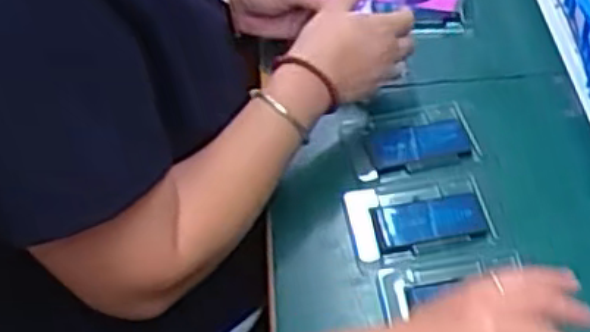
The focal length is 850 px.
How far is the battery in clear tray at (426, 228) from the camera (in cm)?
69.8
